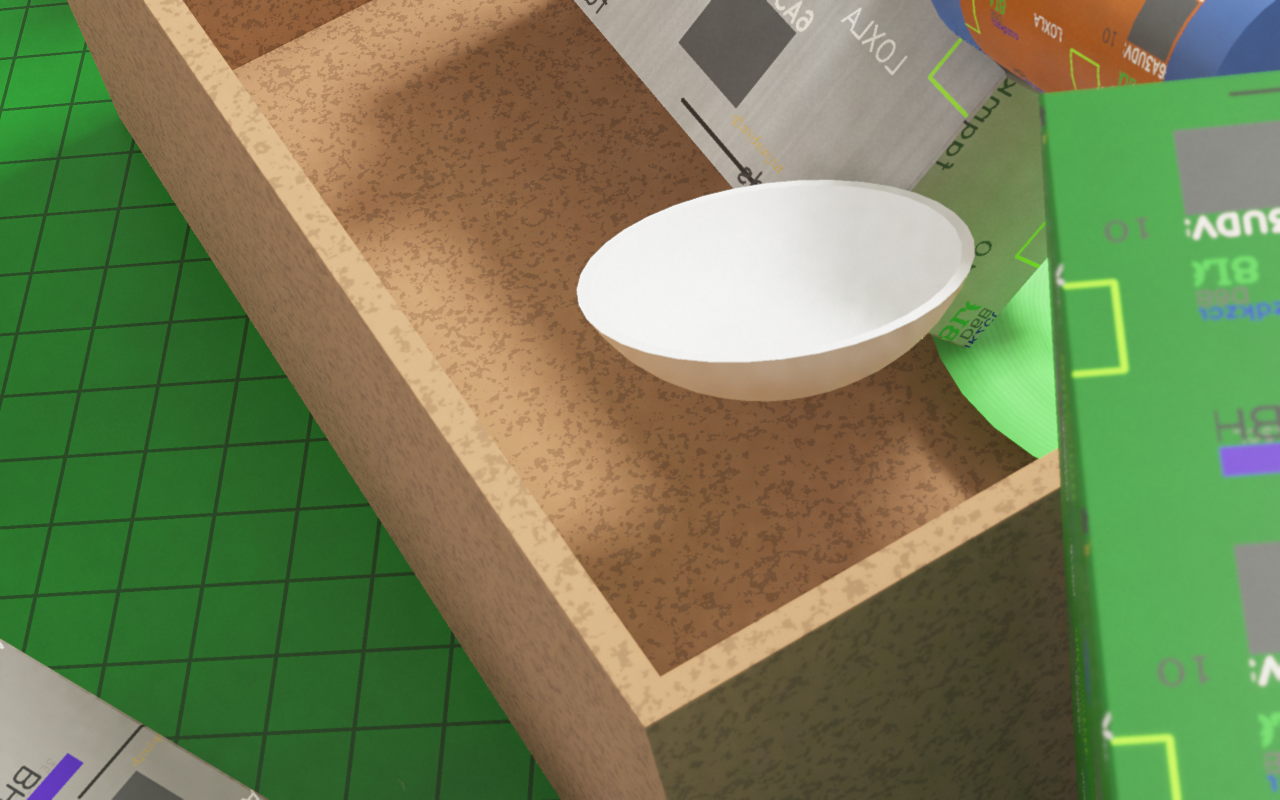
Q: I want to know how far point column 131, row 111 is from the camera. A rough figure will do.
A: about 79 centimetres
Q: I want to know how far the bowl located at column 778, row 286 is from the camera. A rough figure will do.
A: about 65 centimetres
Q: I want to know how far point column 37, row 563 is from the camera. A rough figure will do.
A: about 74 centimetres
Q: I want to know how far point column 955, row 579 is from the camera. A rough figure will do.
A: about 49 centimetres
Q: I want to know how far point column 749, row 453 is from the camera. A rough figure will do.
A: about 72 centimetres
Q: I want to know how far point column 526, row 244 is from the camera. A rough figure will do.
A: about 78 centimetres
